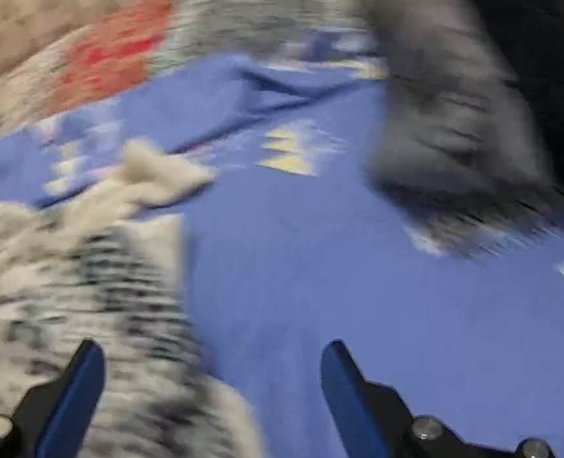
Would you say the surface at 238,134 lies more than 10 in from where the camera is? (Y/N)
Y
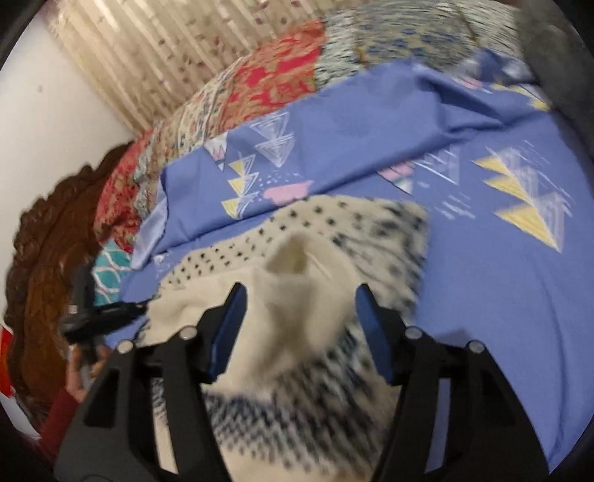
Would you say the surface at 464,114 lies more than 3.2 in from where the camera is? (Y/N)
Y
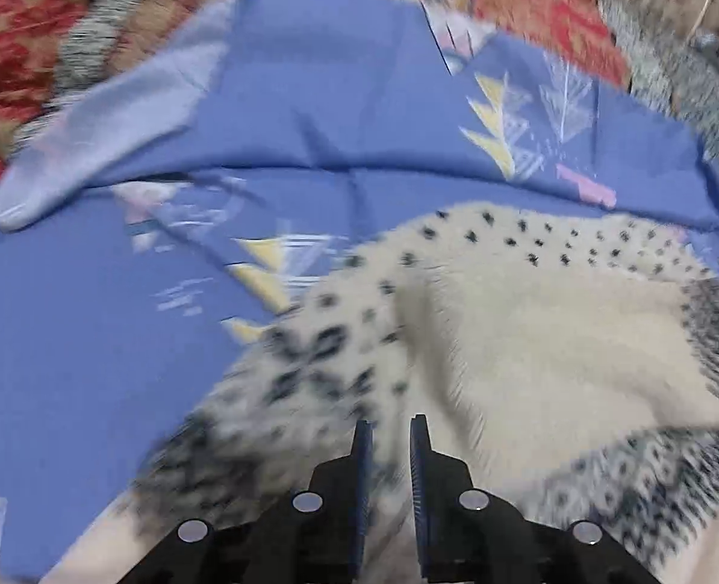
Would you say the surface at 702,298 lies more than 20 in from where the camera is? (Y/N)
N
